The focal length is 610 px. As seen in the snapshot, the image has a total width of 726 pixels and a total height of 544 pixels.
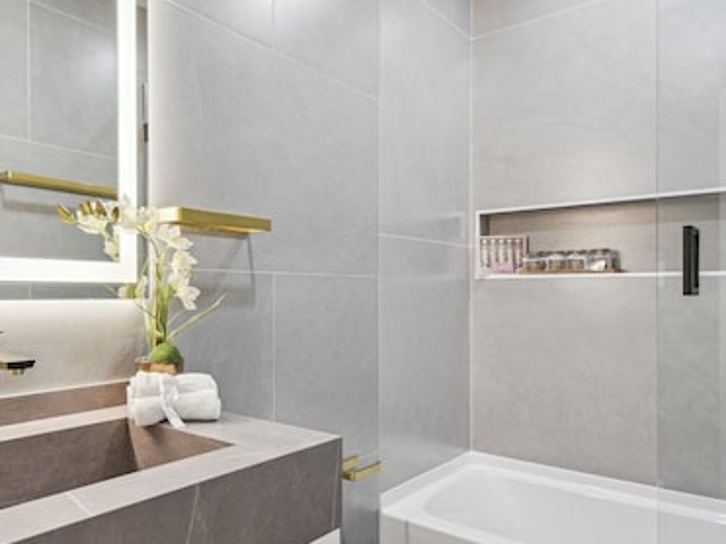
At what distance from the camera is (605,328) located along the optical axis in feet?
8.31

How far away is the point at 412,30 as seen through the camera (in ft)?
8.06

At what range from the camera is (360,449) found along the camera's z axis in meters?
1.94

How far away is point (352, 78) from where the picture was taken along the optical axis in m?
2.00

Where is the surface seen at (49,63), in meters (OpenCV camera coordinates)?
(-0.63, -0.42, 1.20)

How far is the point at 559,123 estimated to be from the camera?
268 cm

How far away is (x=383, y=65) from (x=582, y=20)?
93cm

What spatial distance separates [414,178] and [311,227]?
0.75 m

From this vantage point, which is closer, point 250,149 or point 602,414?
point 250,149

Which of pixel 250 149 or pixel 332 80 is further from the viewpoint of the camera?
pixel 332 80

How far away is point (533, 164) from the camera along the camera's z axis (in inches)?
107

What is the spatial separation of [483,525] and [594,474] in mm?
479

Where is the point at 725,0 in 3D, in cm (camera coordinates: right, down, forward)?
(106, -79, 208)

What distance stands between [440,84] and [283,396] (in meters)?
1.57

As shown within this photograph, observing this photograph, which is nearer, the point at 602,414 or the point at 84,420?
the point at 84,420

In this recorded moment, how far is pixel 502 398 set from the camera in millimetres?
2745

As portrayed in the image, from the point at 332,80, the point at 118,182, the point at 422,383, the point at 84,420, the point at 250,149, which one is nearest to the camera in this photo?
the point at 84,420

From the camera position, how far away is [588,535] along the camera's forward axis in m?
2.38

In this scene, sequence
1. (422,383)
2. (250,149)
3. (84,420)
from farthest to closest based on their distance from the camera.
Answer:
(422,383) → (250,149) → (84,420)

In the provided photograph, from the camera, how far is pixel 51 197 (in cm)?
119

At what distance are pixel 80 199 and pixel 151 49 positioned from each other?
39cm

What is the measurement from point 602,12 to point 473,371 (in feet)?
4.99

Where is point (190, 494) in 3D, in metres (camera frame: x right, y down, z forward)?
(-0.21, 0.28, 0.72)
